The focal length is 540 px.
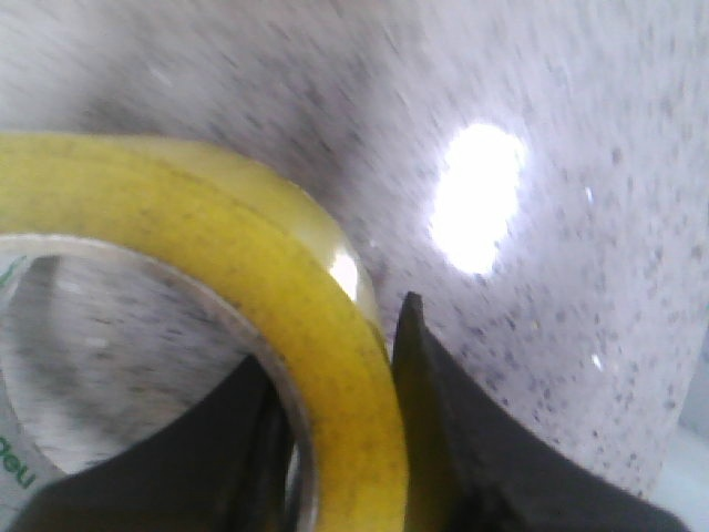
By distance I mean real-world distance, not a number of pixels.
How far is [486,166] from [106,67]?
0.363 feet

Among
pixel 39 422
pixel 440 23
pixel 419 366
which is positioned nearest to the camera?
pixel 419 366

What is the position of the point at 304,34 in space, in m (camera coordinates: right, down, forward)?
(-0.014, -0.057, 0.150)

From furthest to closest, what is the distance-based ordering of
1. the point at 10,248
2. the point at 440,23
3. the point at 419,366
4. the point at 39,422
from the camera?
the point at 39,422
the point at 440,23
the point at 419,366
the point at 10,248

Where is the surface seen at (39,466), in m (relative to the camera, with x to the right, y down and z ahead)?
(-0.084, 0.059, 0.145)

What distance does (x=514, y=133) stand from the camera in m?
0.15

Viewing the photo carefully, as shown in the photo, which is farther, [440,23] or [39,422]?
[39,422]

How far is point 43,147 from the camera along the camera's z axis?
0.254 feet

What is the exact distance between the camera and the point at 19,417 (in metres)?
0.17

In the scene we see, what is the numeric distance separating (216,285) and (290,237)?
0.01m

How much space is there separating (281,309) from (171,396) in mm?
100

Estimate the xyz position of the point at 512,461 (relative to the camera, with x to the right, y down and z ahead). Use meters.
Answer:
(0.020, 0.028, 0.070)

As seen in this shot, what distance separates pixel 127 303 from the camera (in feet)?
0.54

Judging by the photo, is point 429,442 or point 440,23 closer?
point 429,442

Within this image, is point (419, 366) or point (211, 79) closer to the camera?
point (419, 366)

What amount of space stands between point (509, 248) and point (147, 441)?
0.366 feet

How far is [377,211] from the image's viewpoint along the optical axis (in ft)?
0.51

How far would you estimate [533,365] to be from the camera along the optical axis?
0.16 metres

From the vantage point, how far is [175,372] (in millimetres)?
166

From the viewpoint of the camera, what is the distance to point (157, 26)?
152 mm

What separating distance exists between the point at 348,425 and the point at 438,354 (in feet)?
0.07

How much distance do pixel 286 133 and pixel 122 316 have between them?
2.92 inches

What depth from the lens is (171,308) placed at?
163 mm
